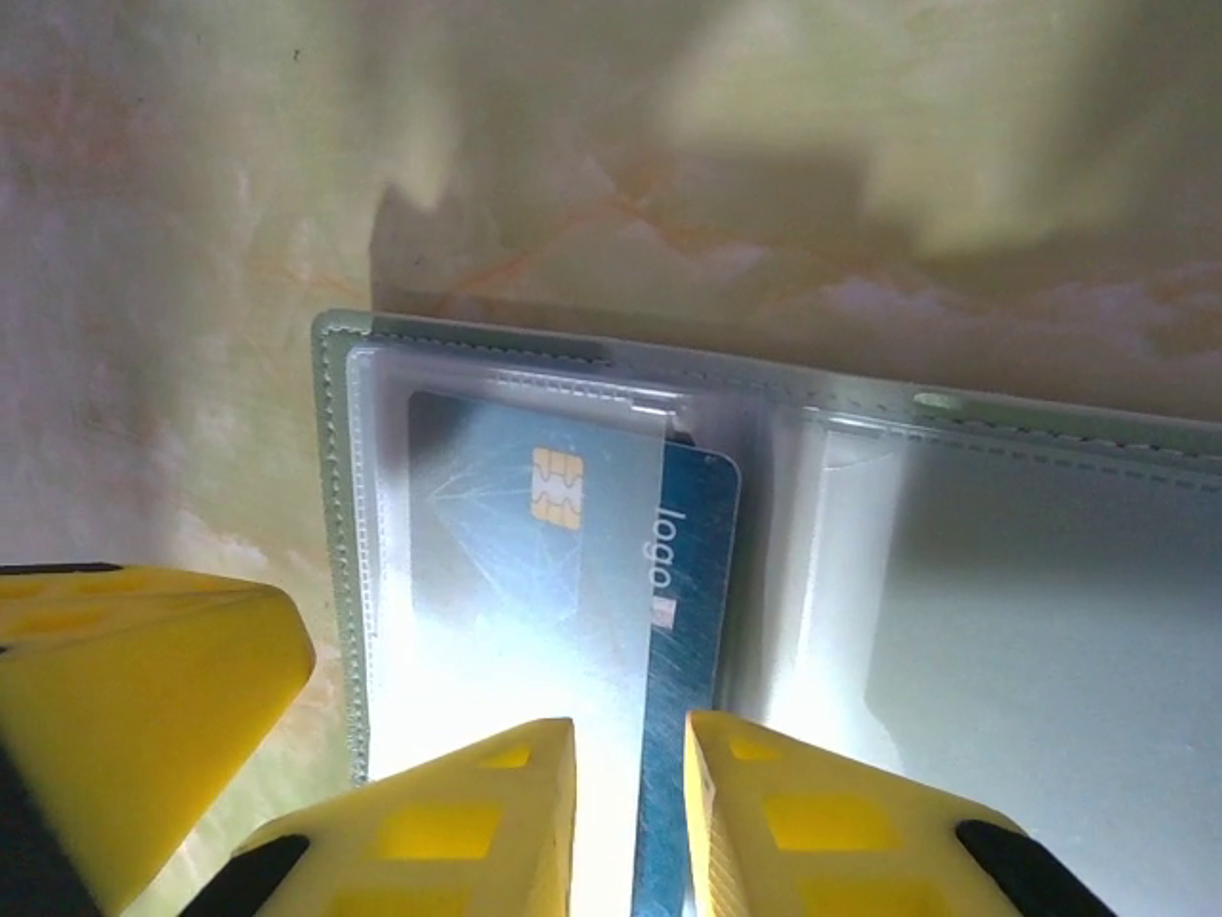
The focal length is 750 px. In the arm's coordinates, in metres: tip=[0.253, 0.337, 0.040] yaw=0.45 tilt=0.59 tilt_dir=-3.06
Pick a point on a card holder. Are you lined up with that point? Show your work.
Card holder: pixel (974, 606)
Where the gripper would land: (681, 699)
Offset right in the picture ≈ 0.036 m
Offset up in the picture ≈ 0.019 m
Picture right, in the arm's axes = (cos(yaw), sin(yaw)) = (cos(0.45), sin(0.45)) = (0.900, 0.435)
Picture up, in the arm's axes = (-sin(yaw), cos(yaw)) = (-0.435, 0.900)
Move = offset right × picture right + offset up × picture up = 0.036 × (0.900, 0.435) + 0.019 × (-0.435, 0.900) = (0.024, 0.033) m
Target = tip + move = (0.253, 0.337) + (0.024, 0.033) = (0.277, 0.370) m
Length of the move = √(0.024² + 0.033²) = 0.041 m
Lined up (within 0.02 m)? 0.041 ≥ 0.02, so no
